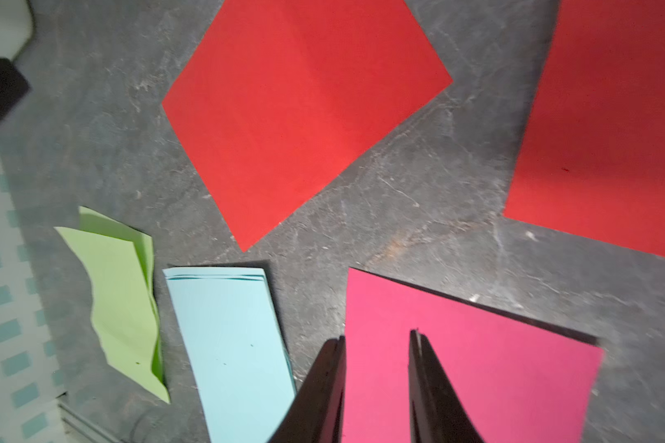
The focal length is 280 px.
Between the red paper near x=314, y=65 and the red sheet near x=646, y=163, the end effector is closest to the red sheet.
Relative to the end effector, the blue paper near x=221, y=298 falls on the left.
The fingertips would come level with the blue paper near x=221, y=298 after a forward move of 5.3 inches.
